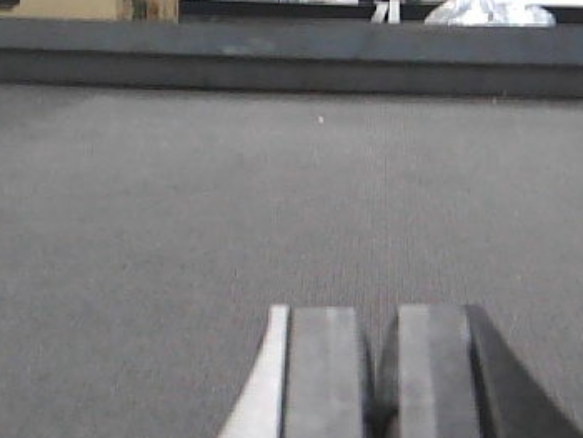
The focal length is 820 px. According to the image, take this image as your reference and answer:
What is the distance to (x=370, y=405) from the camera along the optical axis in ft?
0.318

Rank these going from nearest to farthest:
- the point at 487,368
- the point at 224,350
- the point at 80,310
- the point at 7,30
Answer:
the point at 487,368 < the point at 224,350 < the point at 80,310 < the point at 7,30

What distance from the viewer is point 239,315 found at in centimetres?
46.8

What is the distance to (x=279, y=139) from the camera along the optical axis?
771 millimetres

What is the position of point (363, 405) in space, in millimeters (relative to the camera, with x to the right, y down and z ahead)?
(8, 21, 96)

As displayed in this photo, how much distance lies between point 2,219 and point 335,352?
540 millimetres

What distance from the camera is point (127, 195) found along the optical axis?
64.3cm

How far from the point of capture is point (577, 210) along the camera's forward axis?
600mm

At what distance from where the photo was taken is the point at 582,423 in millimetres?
374

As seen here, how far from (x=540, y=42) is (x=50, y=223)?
55.3cm

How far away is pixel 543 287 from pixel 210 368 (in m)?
0.208

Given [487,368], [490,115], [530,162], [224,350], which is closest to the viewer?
[487,368]

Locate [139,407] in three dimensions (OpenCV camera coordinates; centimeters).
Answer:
(-6.8, 8.4, 39.2)

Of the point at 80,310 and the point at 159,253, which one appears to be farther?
the point at 159,253

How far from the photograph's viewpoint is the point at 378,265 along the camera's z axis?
0.523 m

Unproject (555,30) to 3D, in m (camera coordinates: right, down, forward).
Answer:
(0.289, -0.206, 0.870)

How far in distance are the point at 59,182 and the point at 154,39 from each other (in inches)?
11.82

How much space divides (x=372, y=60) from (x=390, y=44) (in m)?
0.028

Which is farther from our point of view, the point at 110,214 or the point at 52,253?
the point at 110,214

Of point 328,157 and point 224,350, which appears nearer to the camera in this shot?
point 224,350

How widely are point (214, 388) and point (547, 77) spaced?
62.8 cm

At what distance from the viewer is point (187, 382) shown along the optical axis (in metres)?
0.409

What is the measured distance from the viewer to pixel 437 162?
2.318ft
